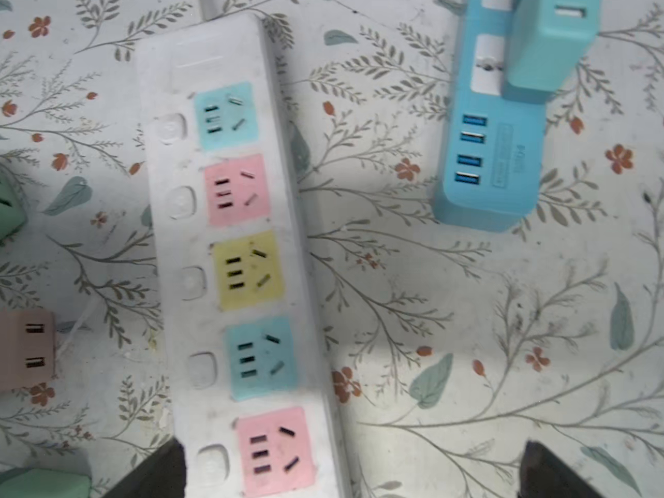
straight-line distance the white power strip located at [245, 282] to the teal strip located at [487, 175]	0.137 m
estimated depth of the point at [572, 368]	0.183 m
deeper of the teal strip located at [487, 175] and the teal adapter located at [551, 30]	the teal strip
depth at the white power strip located at [245, 282]	0.184 m
lens-to-point at [361, 447] distance	0.189 m
measured depth of the point at [645, 368]	0.178 m
lens-to-point at [421, 464] distance	0.183 m
the point at [146, 436] z-depth	0.204 m
